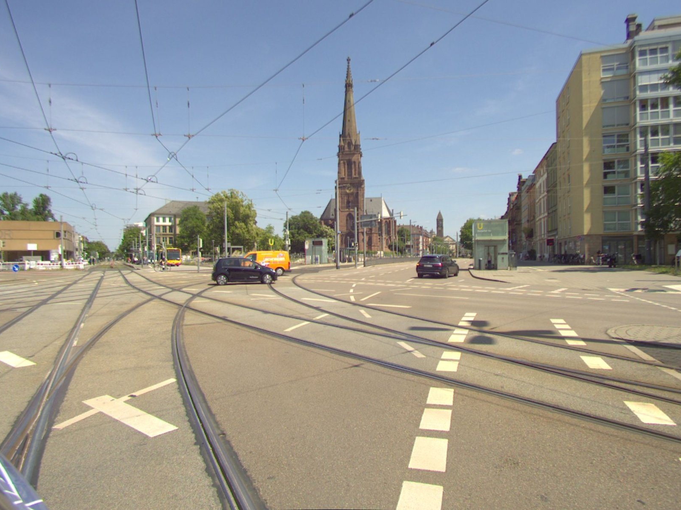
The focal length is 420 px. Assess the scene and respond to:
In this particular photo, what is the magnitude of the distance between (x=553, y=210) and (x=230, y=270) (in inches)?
2229

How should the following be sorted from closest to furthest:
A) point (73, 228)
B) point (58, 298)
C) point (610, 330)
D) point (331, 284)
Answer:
point (610, 330) → point (58, 298) → point (331, 284) → point (73, 228)

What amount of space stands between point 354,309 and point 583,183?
44502 millimetres

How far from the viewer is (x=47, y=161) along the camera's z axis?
79.0 feet

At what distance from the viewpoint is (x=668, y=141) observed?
139ft

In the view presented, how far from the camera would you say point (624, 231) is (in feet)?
148

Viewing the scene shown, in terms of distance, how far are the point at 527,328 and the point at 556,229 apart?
60.0m

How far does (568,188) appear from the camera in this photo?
54.1m

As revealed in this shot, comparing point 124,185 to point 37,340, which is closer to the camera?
point 37,340

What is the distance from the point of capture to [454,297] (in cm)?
1351

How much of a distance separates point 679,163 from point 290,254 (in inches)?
1346

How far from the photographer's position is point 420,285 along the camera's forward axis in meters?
19.0

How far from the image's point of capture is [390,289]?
16965 mm

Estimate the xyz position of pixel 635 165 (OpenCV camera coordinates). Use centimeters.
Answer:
(3027, -899, 4384)

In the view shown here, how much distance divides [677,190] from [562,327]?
35.7 meters

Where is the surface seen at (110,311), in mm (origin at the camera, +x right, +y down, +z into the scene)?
(-6253, 1507, 11514)

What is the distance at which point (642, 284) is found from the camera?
62.5ft

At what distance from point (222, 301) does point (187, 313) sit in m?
2.81

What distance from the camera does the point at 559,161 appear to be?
195ft

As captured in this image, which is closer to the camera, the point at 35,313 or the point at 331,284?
the point at 35,313

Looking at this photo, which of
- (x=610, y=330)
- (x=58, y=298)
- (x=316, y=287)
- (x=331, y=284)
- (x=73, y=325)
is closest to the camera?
(x=610, y=330)

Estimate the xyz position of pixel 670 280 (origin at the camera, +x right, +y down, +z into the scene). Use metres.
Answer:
(15.40, 1.16, 20.00)

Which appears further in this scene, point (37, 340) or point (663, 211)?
point (663, 211)
